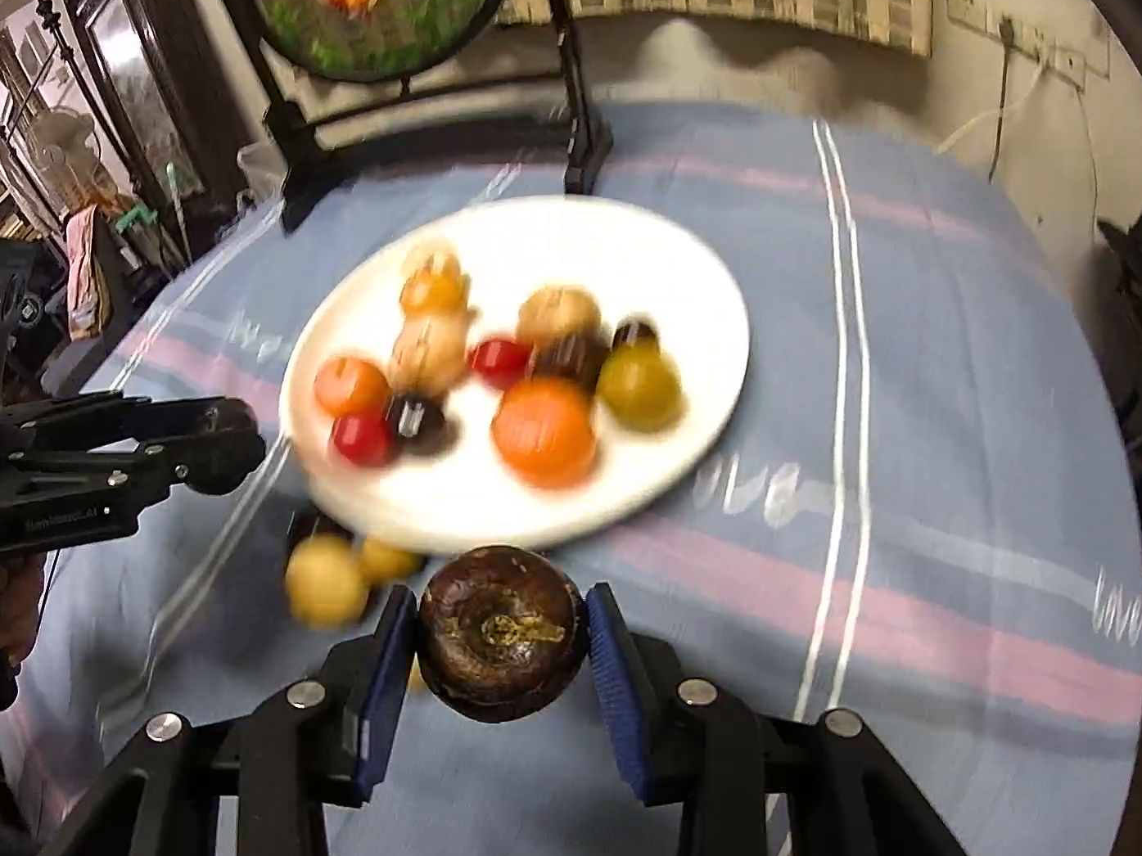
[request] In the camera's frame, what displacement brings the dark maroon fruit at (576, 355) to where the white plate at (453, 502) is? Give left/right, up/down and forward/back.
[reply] 5.6 cm to the left, 6.7 cm down and 1.3 cm forward
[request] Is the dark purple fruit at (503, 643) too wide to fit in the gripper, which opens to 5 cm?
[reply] no
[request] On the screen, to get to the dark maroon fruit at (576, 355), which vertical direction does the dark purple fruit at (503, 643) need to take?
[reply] up
